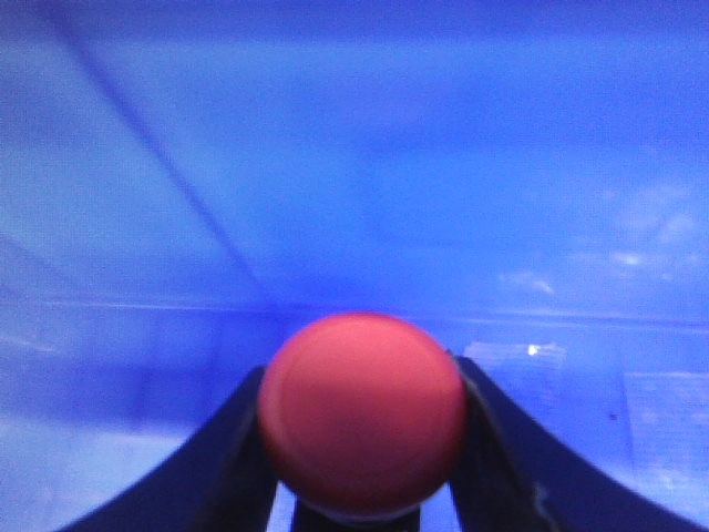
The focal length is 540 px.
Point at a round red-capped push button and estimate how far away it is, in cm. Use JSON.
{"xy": [362, 405], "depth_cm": 9.4}
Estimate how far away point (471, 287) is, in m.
0.16
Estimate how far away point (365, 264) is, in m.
0.15
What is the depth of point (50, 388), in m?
0.19
